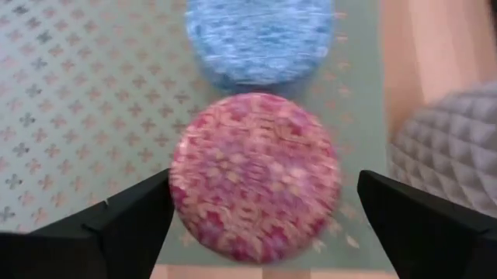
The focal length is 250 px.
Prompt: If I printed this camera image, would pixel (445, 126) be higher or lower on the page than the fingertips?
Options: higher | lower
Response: higher

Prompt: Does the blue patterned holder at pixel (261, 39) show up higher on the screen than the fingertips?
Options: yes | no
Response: yes

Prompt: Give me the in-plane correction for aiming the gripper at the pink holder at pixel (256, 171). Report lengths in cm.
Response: left: 0.7 centimeters / up: 1.4 centimeters

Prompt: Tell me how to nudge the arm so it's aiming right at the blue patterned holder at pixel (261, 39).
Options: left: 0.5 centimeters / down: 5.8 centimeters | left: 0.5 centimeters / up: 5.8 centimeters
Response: left: 0.5 centimeters / up: 5.8 centimeters

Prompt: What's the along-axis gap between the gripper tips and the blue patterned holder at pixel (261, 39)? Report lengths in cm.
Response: 1.3 centimeters

